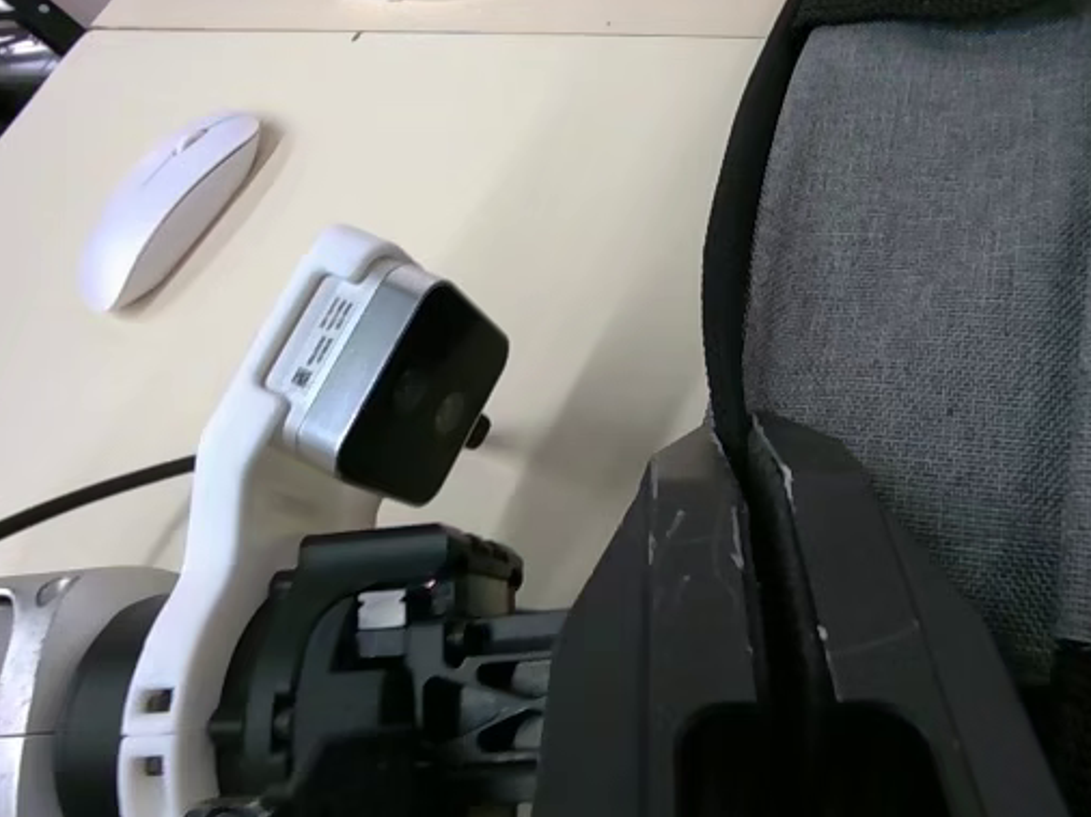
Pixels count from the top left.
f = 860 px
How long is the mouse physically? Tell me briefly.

The estimate for the length of the mouse is 4.4 in.

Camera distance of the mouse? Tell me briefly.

Relative to the camera, the mouse sits at a depth of 14.8 in.

